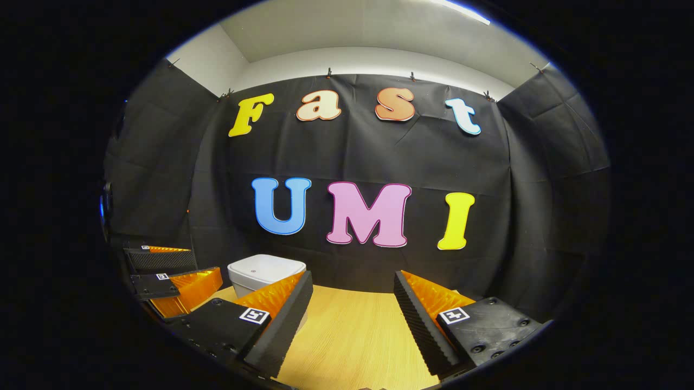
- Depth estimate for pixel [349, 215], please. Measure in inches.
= 31.1
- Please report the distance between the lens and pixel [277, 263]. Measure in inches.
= 21.3
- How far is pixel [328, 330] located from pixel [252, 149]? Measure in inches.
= 41.6
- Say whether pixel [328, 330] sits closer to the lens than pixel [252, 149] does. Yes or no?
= Yes.
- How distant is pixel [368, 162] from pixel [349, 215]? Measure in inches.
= 11.5
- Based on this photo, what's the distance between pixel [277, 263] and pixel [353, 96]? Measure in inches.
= 39.6
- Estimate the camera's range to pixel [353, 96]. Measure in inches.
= 32.6
